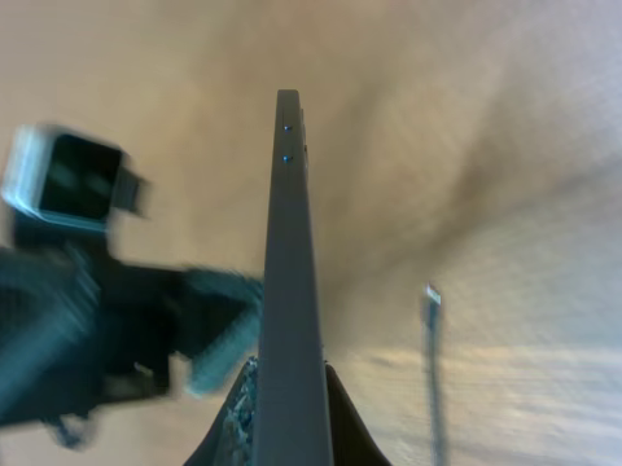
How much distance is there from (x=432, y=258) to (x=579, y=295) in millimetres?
100

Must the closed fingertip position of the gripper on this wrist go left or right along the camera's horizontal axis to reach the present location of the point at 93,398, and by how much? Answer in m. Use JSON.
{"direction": "left", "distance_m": 0.088}

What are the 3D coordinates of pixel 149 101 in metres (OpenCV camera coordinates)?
(-0.238, -0.194, 0.614)

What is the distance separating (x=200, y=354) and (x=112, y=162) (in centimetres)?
10.4

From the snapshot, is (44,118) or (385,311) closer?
(385,311)

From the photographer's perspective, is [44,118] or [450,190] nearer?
[450,190]

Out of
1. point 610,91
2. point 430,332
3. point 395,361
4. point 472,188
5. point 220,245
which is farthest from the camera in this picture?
point 220,245

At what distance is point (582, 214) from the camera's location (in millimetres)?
248

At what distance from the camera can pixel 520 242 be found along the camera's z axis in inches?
10.84

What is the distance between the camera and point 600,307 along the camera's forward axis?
0.808 feet

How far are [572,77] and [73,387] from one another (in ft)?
0.981

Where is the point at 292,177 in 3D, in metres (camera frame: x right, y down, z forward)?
(-0.005, -0.014, 0.110)

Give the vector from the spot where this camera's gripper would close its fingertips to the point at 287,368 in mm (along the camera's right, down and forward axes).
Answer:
(-2, -12, -26)

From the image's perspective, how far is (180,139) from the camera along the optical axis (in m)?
0.606

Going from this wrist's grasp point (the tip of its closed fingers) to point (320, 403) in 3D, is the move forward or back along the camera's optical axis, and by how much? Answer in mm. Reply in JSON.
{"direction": "back", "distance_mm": 32}

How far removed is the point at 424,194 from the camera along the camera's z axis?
1.060 feet

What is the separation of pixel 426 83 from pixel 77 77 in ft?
1.442

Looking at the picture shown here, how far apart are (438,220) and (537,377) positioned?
123 millimetres

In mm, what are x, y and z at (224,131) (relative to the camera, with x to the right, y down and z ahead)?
(-107, -126, 518)

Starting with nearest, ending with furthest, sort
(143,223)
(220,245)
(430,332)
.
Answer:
(430,332)
(220,245)
(143,223)

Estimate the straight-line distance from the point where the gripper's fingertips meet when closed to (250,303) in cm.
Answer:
9.9

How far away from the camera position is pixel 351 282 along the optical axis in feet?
1.278

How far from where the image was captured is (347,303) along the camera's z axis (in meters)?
0.397

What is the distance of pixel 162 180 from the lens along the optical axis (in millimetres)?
670

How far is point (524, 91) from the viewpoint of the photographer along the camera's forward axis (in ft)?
0.861

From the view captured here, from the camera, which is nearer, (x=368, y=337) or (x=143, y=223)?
(x=368, y=337)

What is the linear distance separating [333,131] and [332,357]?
0.222m
